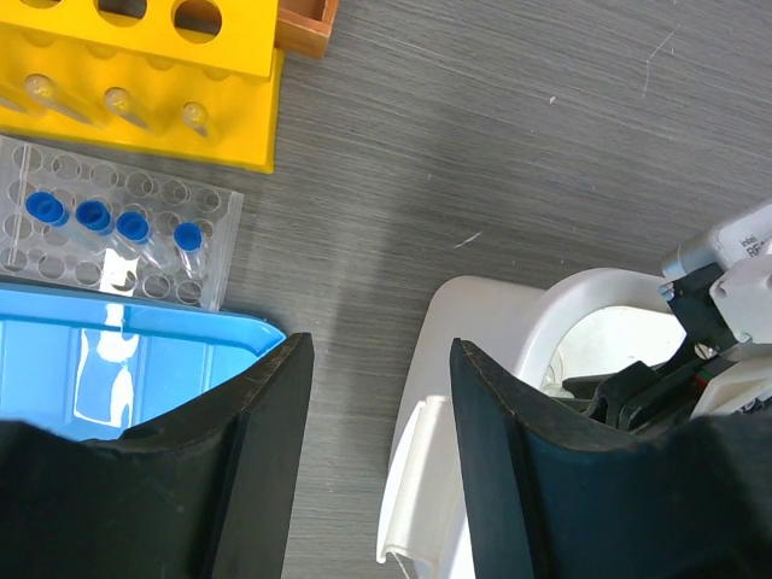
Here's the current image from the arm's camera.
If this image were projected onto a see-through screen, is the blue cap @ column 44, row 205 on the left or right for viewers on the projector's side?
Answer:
Left.
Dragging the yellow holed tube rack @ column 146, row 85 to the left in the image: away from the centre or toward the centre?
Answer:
Away from the centre.
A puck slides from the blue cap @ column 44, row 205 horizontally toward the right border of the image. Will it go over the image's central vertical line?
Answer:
Yes.
